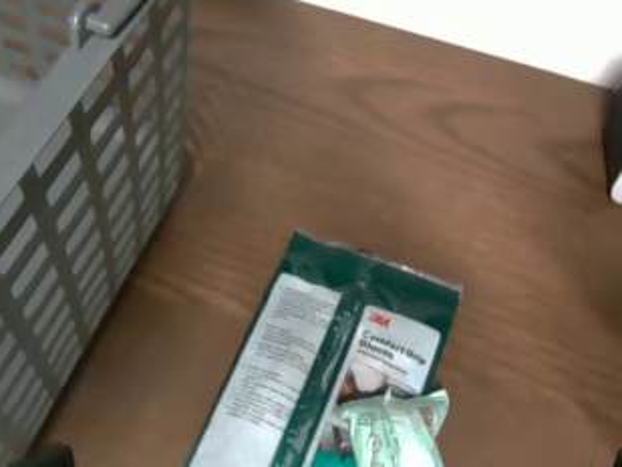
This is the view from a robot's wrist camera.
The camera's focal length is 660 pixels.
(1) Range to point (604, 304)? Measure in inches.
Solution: ~20.6 inches
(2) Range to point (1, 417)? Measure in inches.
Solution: ~12.8 inches
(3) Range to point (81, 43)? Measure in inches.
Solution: ~9.7 inches
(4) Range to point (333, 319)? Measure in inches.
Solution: ~19.0 inches
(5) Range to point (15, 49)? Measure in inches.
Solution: ~20.2 inches
